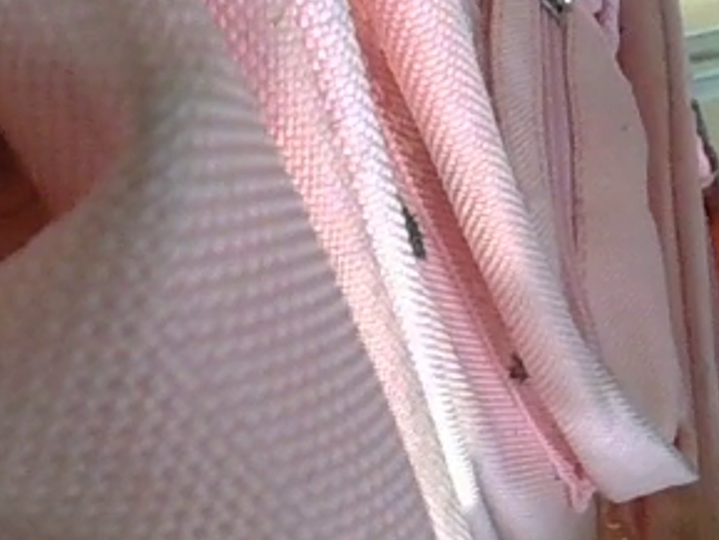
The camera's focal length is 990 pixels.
Query: Camera distance of the spot at [85, 299]?
Result: approx. 5.9 cm
Query: If I'm looking through this camera, how far away is the spot at [215, 250]?
Result: approx. 6.2 cm
Query: If I'm looking through this camera, how far away is the spot at [21, 357]?
Result: approx. 5.9 cm
Query: What's the depth of the spot at [53, 284] in this frame?
Result: approx. 6.0 cm
Query: Give the depth of the spot at [165, 474] relative to the camera.
Result: approx. 6.1 cm
Query: Based on this photo, what's the distance between the spot at [165, 474] and the spot at [329, 354]?
Result: approx. 1.4 cm
